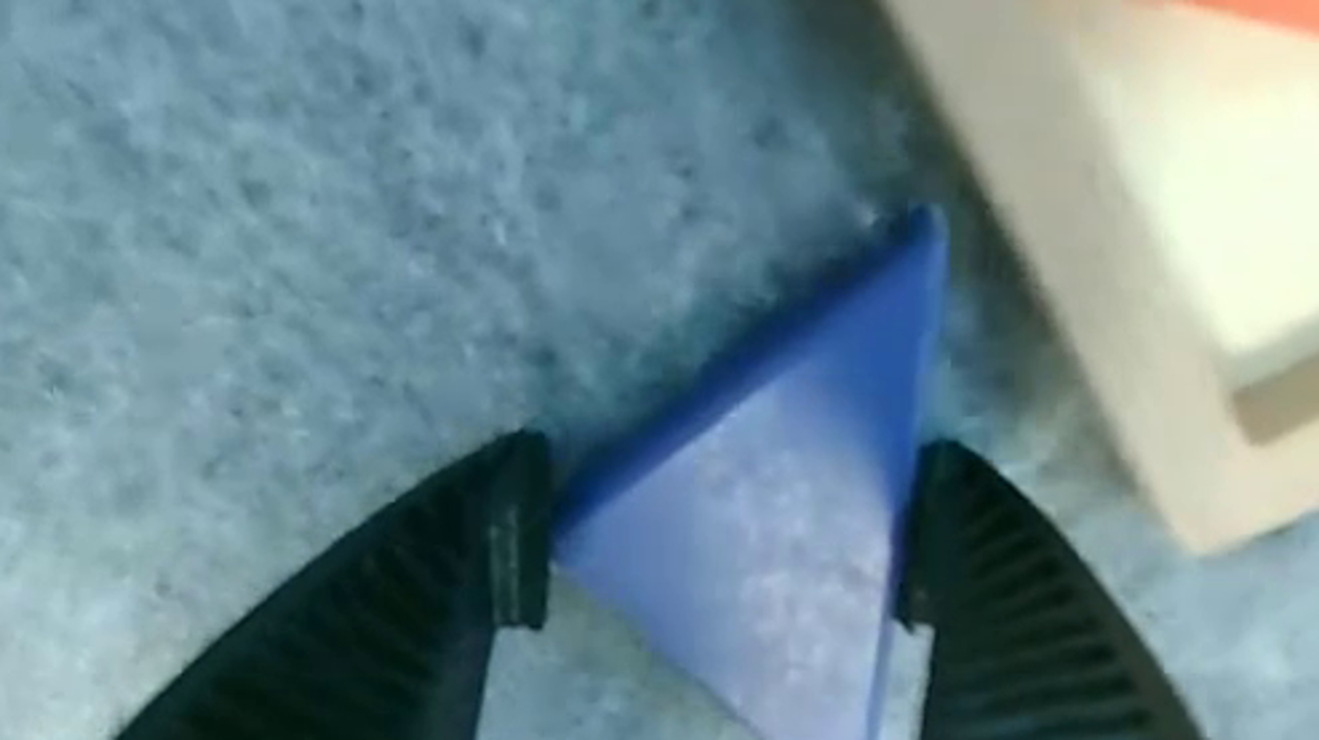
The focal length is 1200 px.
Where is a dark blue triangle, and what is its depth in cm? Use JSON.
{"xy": [735, 527], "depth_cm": 10.7}
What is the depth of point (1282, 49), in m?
0.096
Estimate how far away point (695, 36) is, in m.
0.098
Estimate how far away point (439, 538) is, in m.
0.103
